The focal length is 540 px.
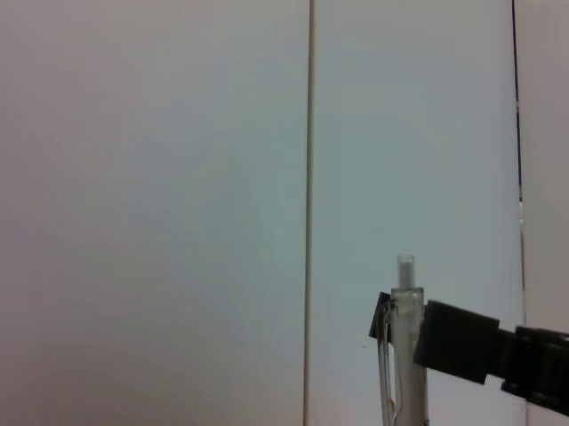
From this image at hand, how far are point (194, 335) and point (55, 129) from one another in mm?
184

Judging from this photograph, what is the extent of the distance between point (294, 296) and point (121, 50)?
25.1 cm

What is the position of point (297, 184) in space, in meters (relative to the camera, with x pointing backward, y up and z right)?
(-0.500, 0.029, 0.018)

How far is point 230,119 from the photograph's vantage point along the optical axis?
1.507 feet

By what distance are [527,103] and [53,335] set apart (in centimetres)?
66.7

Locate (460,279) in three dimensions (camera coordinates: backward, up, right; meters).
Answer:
(-0.644, -0.076, 0.215)

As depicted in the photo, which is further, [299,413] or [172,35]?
[299,413]

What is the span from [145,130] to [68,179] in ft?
0.226

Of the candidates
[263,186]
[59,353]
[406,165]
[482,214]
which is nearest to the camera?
[59,353]

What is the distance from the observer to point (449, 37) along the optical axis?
67.1 cm

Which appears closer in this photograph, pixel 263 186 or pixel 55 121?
pixel 55 121

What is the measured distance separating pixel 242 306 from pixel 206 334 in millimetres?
39

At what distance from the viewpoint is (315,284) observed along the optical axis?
1.657ft

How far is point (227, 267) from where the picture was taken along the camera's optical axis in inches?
17.61

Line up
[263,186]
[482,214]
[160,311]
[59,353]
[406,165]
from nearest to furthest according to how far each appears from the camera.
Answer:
[59,353]
[160,311]
[263,186]
[406,165]
[482,214]

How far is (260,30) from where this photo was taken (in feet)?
1.598

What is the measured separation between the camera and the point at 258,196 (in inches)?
18.56

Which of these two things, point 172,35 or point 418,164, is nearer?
point 172,35

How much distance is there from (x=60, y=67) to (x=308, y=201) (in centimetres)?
23.8

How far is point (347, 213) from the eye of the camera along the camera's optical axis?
53.7 centimetres

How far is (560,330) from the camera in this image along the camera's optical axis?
69.7 cm

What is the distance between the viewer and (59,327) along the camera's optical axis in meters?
0.365

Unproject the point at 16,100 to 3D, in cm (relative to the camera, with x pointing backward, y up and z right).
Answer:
(-35.9, 7.6, -17.2)
